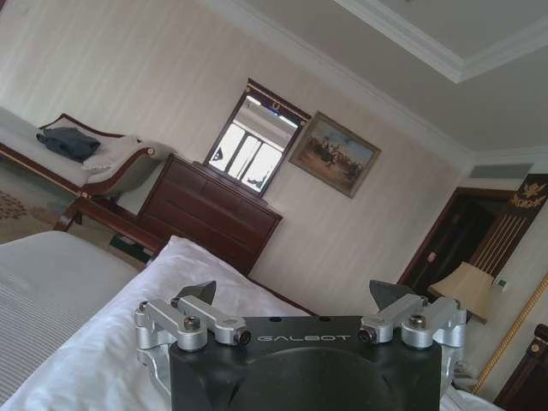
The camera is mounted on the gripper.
Depth estimate for the spot at pixel 358,233, please. Measure in meters. Tell me briefly. -> 3.68 m or so.
Depth estimate for the spot at pixel 392,32, please. Measure in meters. Tell me briefly. -> 2.48 m or so.
Depth estimate for the spot at pixel 315,31, please. Measure in meters. Tell me briefly. -> 3.01 m or so.
Depth estimate for the spot at pixel 502,92, please. Measure in meters. Tell me briefly. -> 2.43 m or so.
